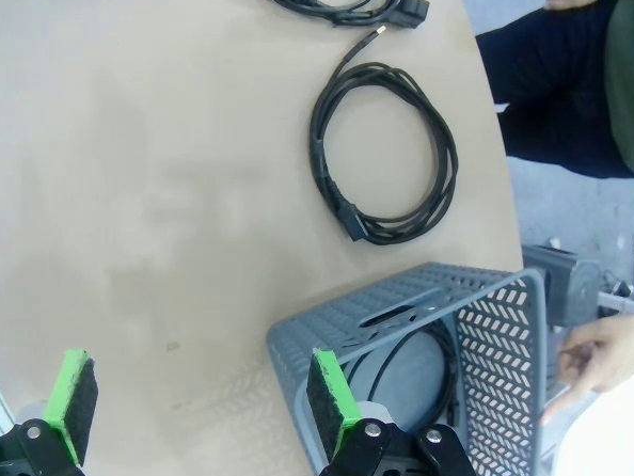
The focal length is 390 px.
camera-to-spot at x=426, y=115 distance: 36.2 cm
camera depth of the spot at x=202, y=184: 30.9 cm
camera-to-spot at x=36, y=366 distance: 26.9 cm
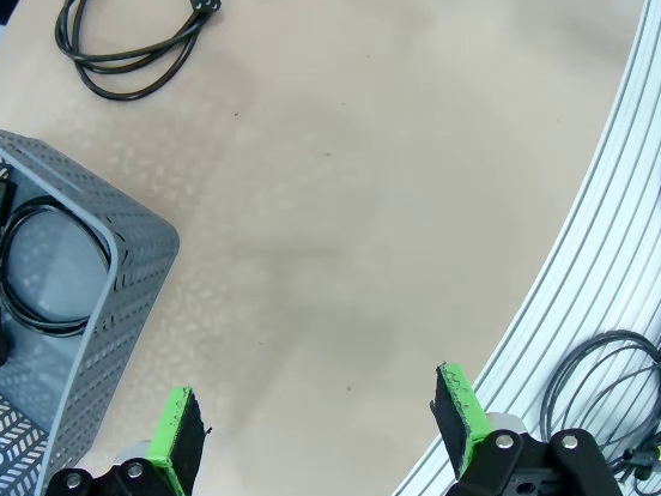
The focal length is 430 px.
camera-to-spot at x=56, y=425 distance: 24.0 cm
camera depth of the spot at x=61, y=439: 25.9 cm
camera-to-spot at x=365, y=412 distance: 36.3 cm
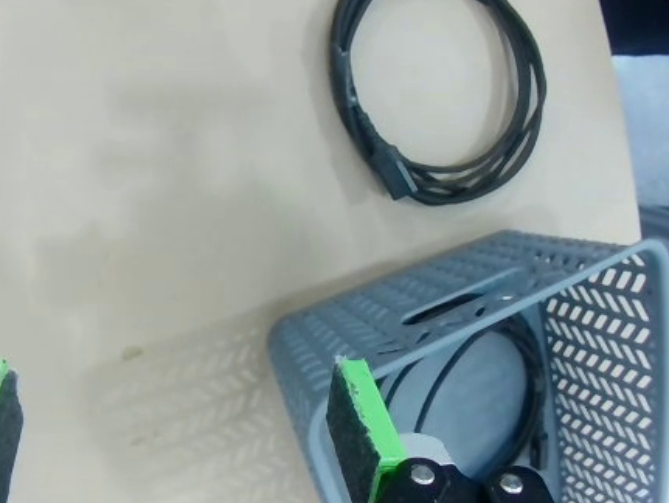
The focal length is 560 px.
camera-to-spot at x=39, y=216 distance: 29.0 cm
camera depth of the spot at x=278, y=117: 32.4 cm
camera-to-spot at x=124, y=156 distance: 30.0 cm
